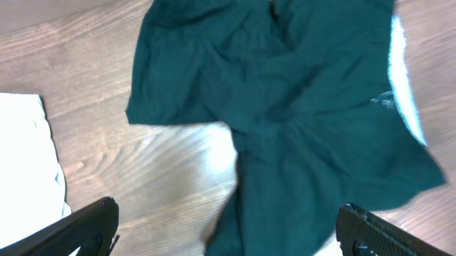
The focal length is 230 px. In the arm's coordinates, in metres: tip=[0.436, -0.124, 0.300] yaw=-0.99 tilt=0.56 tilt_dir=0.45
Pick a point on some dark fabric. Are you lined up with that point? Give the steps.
Dark fabric: at (269, 67)
Where the gripper would land: (213, 164)
Error right in the picture ≈ 0.094 m
Error up in the picture ≈ 0.170 m
Picture right, in the arm's axes = (cos(yaw), sin(yaw)) = (cos(-0.99), sin(-0.99)) = (0.549, -0.836)
Picture up, in the arm's axes = (-sin(yaw), cos(yaw)) = (0.836, 0.549)
Move = error right × picture right + error up × picture up = 0.094 × (0.549, -0.836) + 0.170 × (0.836, 0.549) = (0.194, 0.015) m
Target = tip + move = (0.436, -0.124) + (0.194, 0.015) = (0.630, -0.109) m
Distance to move = √(0.194² + 0.015²) = 0.195 m
Lined up (within 0.02 m)? 0.195 ≥ 0.02, so no
